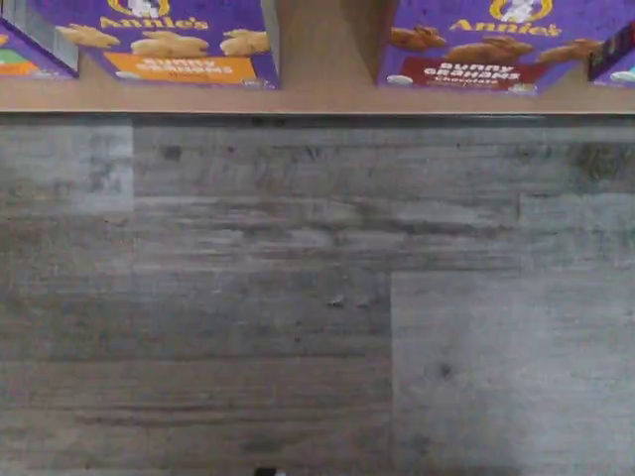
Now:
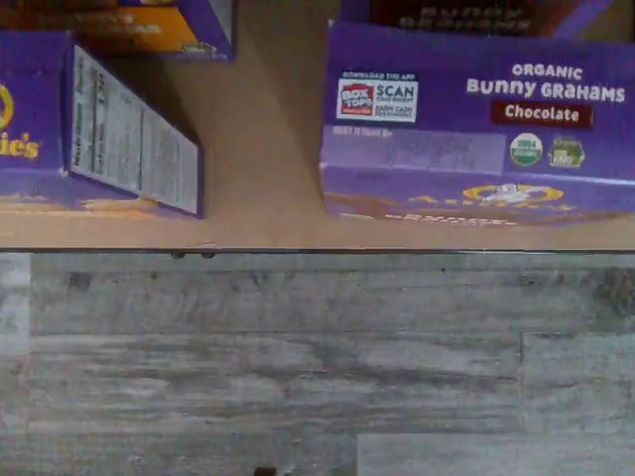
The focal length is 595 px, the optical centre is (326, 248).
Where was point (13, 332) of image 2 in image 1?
[119, 194]
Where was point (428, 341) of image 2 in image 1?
[446, 201]
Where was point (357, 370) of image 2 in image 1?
[391, 223]
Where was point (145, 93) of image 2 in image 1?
out of view
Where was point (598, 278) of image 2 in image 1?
[577, 150]
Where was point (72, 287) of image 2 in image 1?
[167, 158]
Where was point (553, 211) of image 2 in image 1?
[545, 40]
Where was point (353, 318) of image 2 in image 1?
[387, 183]
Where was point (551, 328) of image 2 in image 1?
[541, 190]
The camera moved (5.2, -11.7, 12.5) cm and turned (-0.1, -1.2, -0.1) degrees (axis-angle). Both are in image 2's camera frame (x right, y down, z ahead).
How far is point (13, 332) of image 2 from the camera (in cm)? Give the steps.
Same point in image 1: (119, 194)
Lens distortion: small
Corrected for the turn = (119, 194) rotated by (0.1, 1.2, 0.1) degrees = (133, 193)
Parallax in y = 193 - 332 = -139 px
Pixels from centre = 193 - 248 = -55 px
Depth = (focal length * move down - pixels from centre * move ahead) / parallax = (595 * (-11.7) - (-55) * 12.5) / (-139) = (-6961.5 - (-687.5)) / (-139) = -6274 / (-139) = 45.1 cm
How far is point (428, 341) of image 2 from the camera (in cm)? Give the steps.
Same point in image 1: (446, 201)
Lens distortion: small
Corrected for the turn = (446, 201) rotated by (0.1, 1.2, 0.1) degrees = (459, 200)
Parallax in y = 200 - 341 = -141 px
Pixels from centre = 200 - 248 = -48 px
Depth = (focal length * move down - pixels from centre * move ahead) / parallax = (595 * (-11.7) - (-48) * 12.5) / (-141) = (-6961.5 - (-600)) / (-141) = -6361.5 / (-141) = 45.1 cm
